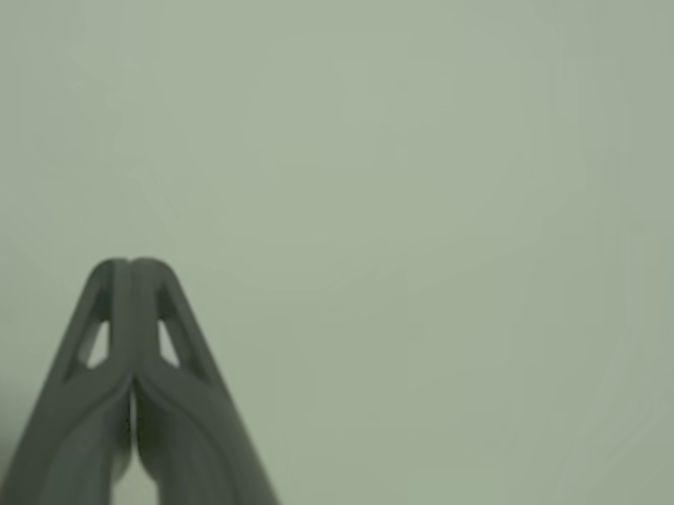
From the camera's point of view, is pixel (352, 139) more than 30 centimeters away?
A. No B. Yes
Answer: B.
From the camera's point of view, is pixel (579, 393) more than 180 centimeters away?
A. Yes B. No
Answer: B.
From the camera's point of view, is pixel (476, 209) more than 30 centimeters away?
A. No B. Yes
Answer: B.
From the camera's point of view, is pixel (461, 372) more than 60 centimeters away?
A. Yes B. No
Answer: A.
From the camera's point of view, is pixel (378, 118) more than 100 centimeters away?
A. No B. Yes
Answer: A.
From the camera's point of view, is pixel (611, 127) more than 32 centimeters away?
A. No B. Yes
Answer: B.
